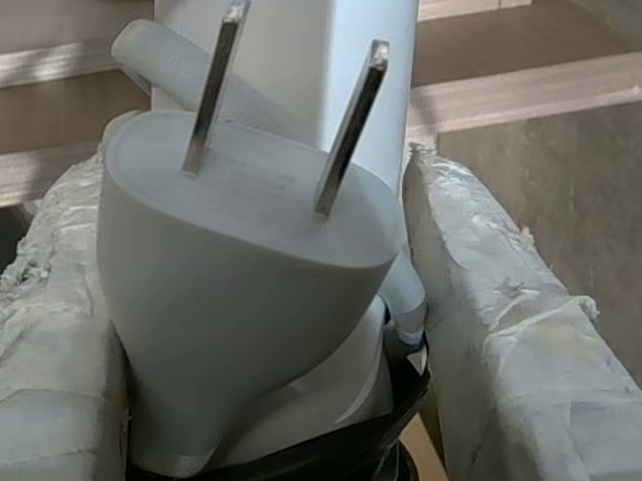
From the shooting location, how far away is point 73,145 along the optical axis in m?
0.364

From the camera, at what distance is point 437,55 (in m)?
0.413

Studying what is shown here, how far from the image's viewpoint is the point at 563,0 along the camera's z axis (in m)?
0.456

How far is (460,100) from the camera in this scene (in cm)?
39.1

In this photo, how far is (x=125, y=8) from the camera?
0.447m

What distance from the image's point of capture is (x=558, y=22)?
0.434m

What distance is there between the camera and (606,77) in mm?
402

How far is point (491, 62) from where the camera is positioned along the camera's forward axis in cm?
40.3

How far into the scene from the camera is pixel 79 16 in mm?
439
